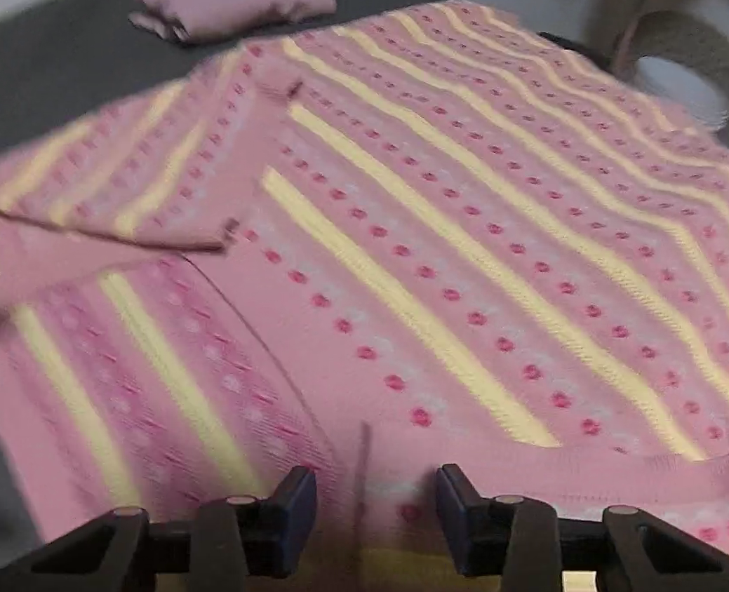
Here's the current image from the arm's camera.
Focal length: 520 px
<question>If I drew a straight line from pixel column 592, row 539 to the small folded mauve garment at column 234, row 1, how long would it be? (Unit: centimeters)</question>
<answer>48.2</answer>
<question>Seen from the camera, which is farther off, pixel column 92, row 196 or the small folded mauve garment at column 234, row 1?</question>
<answer>small folded mauve garment at column 234, row 1</answer>
<question>What's the z-distance of pixel column 694, row 586 from the camera? (Unit: centimeters)</question>
<answer>5.2</answer>
<question>How much distance separates the camera from pixel column 361, row 81? (Unit: centimeters)</question>
<answer>36.6</answer>
